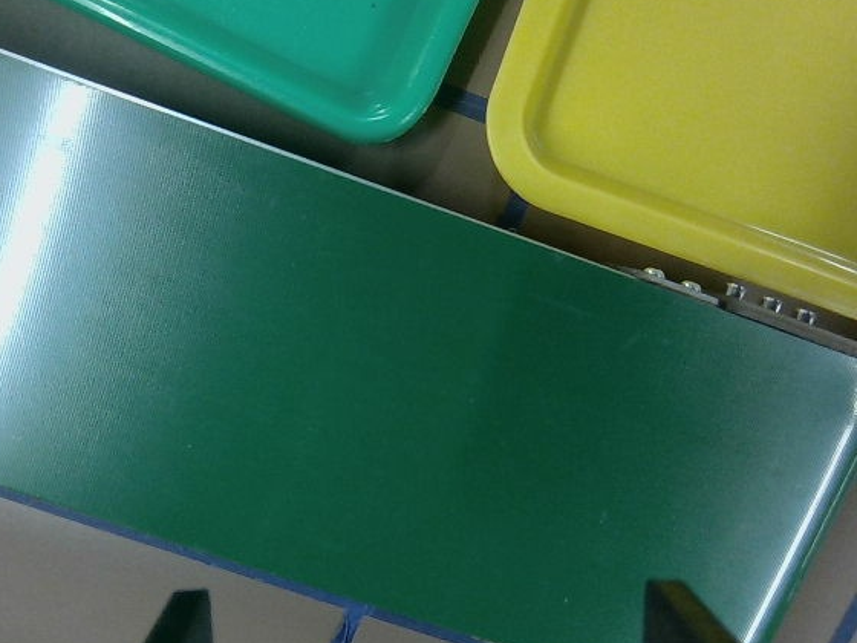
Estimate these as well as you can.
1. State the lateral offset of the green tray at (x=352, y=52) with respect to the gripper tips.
0.02 m to the left
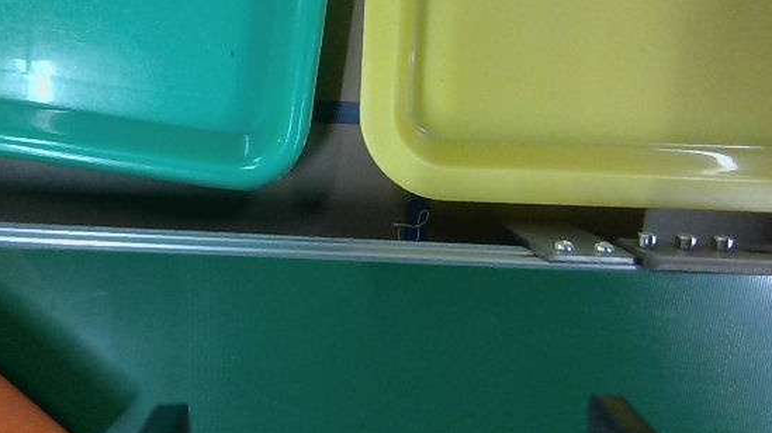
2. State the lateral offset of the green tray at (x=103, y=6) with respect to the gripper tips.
0.11 m to the left
